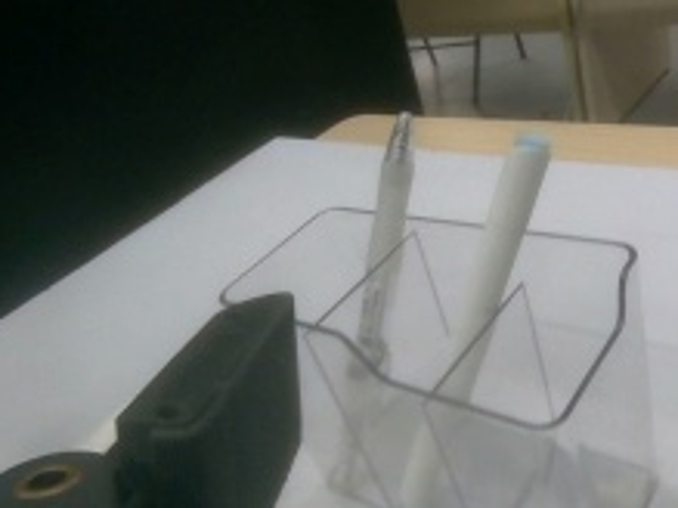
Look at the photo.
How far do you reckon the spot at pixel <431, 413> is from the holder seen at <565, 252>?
6.5 cm

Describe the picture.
A dark gripper is next to a clear divided holder with two pen-like items standing in it on a white surface.

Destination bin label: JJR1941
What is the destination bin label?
JJR1941

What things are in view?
Clear holder, two pen-like items, dark gripper, white surface

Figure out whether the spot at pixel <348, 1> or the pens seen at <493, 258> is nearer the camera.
the pens seen at <493, 258>

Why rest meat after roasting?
To let it keep its juices

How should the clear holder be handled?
Grip it gently and keep it upright so its contents don't fall out.

